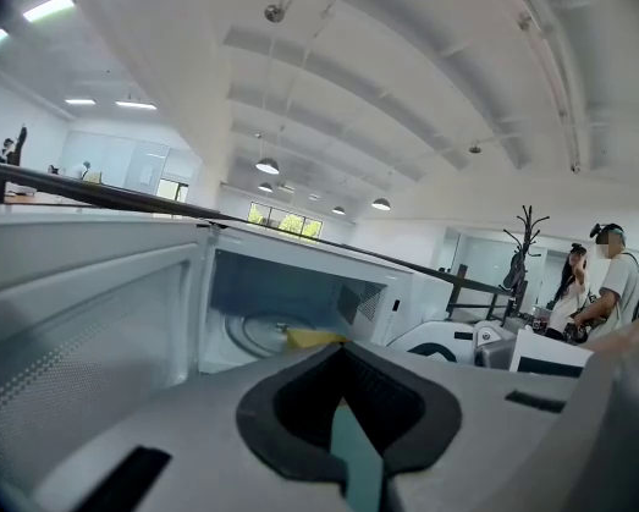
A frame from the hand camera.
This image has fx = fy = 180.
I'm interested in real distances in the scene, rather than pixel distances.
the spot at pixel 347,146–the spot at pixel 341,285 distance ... 4.60 meters
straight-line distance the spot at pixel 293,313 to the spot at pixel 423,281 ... 0.35 meters
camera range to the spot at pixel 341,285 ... 0.50 meters
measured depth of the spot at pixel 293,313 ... 0.50 meters
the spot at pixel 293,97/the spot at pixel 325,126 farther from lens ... the spot at pixel 325,126
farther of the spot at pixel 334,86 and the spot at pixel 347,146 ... the spot at pixel 347,146
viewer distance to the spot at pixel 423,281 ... 0.30 meters
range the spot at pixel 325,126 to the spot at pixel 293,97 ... 0.95 meters
